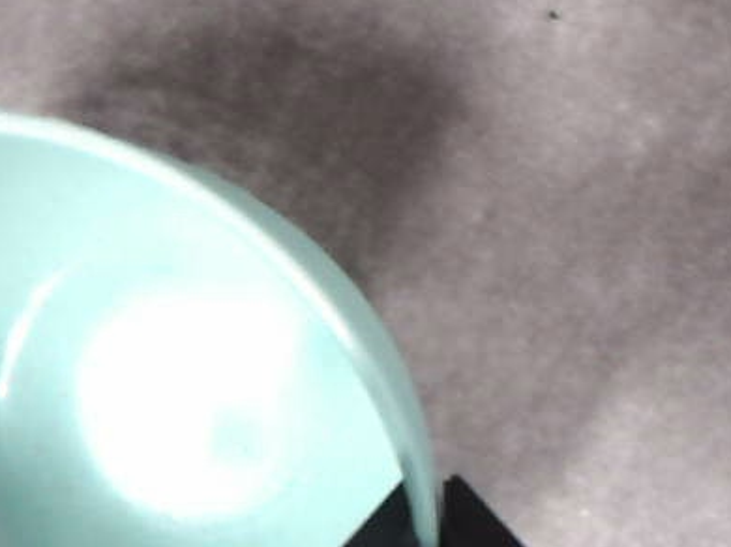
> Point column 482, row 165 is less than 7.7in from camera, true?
Yes
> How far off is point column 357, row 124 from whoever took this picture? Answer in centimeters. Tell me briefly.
The estimated depth of point column 357, row 124 from the camera is 15.7cm.
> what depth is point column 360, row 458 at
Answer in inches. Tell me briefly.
Point column 360, row 458 has a depth from the camera of 5.8in.
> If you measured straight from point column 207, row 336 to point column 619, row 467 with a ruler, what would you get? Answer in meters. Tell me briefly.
The distance separating point column 207, row 336 and point column 619, row 467 is roughly 0.081m.
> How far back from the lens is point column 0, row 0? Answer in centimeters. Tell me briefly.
Point column 0, row 0 sits 16.8cm from the camera.
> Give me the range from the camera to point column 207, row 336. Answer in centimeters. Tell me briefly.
From the viewpoint of this photo, point column 207, row 336 is 15.6cm away.
